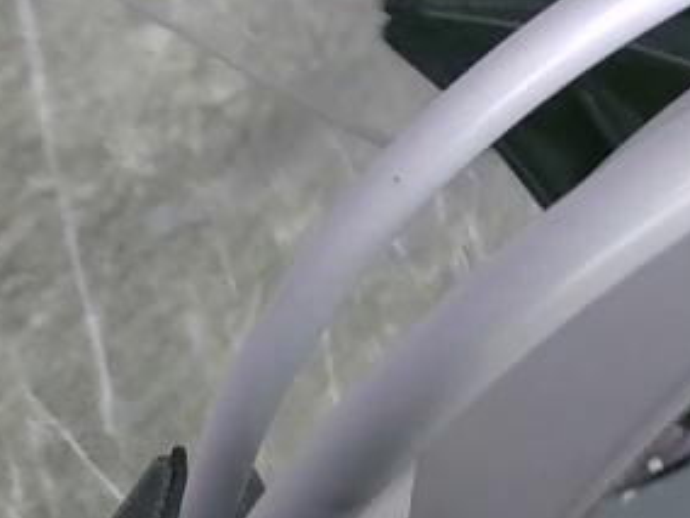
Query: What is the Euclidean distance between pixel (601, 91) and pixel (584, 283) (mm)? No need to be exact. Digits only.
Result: 144
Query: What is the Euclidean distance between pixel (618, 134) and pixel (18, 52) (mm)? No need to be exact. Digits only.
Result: 296
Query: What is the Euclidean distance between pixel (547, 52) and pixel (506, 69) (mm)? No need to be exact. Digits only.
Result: 4
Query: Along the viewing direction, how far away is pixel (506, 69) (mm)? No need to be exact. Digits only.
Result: 97
